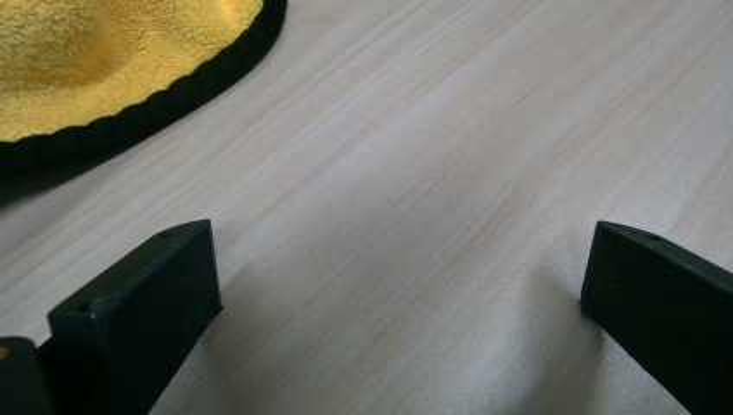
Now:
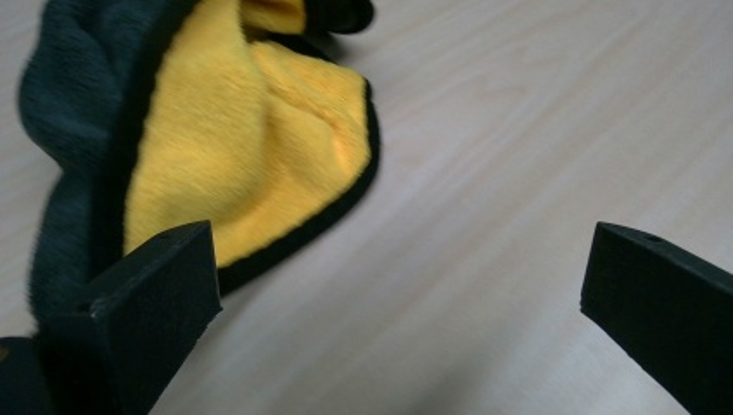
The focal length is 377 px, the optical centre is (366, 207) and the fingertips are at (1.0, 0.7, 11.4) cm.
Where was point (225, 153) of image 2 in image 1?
out of view
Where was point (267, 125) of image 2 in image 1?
out of view
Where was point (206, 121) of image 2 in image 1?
out of view
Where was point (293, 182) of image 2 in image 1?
[159, 38]
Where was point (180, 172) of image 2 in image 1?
out of view
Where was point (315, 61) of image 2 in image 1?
out of view
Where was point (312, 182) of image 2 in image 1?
[183, 36]
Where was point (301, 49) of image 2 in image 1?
out of view
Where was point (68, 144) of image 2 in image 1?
out of view
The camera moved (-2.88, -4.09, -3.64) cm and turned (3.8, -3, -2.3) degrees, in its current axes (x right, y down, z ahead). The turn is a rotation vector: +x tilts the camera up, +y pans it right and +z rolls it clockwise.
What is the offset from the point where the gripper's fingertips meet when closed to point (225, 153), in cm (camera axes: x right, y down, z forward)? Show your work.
In image 1: out of view, so can't triangulate
Depth ≈ 14.4 cm
Right of the camera = (x − centre x) × depth ÷ focal length = (225 − 366) × 14.4 ÷ 377 = -5.4 cm
Down from the camera = (y − centre y) × depth ÷ focal length = (153 − 207) × 14.4 ÷ 377 = -2.1 cm
Offset = (right, down, depth) − fingertips = (-5.4, -2.1, 14.4) − (1.0, 0.7, 11.4) = (-6.4, -2.8, 3.0) cm
Between the fingers? no
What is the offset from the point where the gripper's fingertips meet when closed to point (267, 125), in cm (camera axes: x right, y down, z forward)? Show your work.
In image 1: out of view, so can't triangulate
Depth ≈ 16.7 cm
Right of the camera = (x − centre x) × depth ÷ focal length = (267 − 366) × 16.7 ÷ 377 = -4.4 cm
Down from the camera = (y − centre y) × depth ÷ focal length = (125 − 207) × 16.7 ÷ 377 = -3.6 cm
Offset = (right, down, depth) − fingertips = (-4.4, -3.6, 16.7) − (1.0, 0.7, 11.4) = (-5.4, -4.3, 5.3) cm
Between the fingers? no
